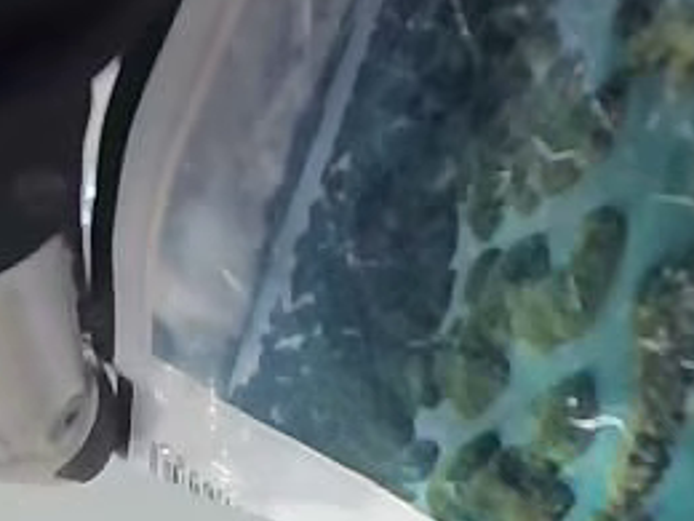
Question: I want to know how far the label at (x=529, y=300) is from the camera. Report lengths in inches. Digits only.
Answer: 2.9

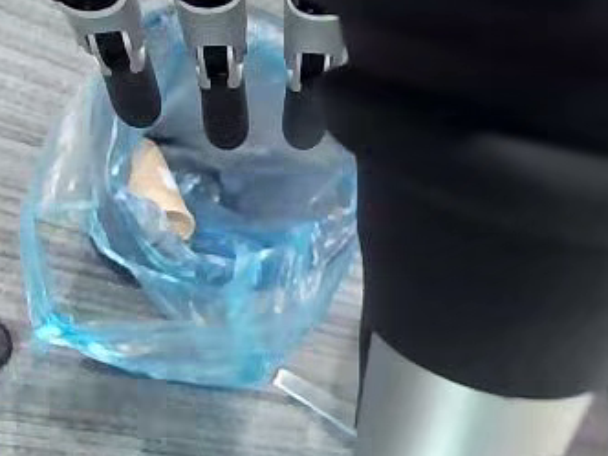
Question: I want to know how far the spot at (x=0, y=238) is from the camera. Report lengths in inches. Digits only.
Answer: 21.7

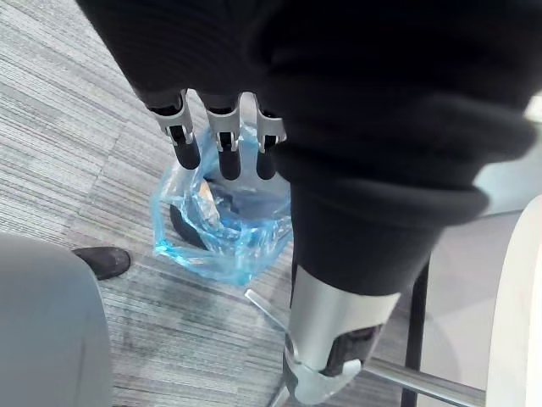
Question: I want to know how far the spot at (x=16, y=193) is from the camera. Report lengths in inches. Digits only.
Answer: 18.3

